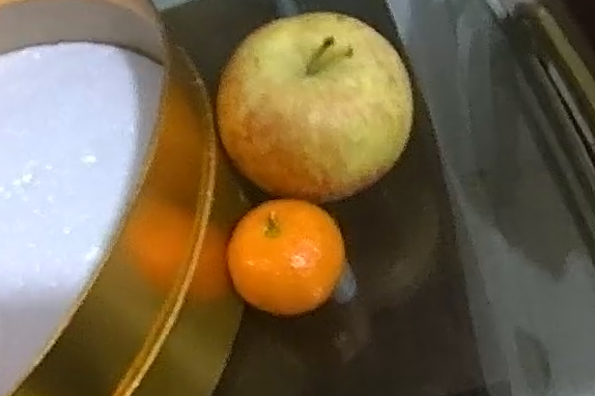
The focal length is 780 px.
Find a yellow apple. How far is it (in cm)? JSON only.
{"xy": [316, 89], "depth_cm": 27.7}
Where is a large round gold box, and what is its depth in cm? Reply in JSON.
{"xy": [120, 385], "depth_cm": 25.6}
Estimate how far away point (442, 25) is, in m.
0.423
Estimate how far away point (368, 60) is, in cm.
27.8
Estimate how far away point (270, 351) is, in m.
0.311
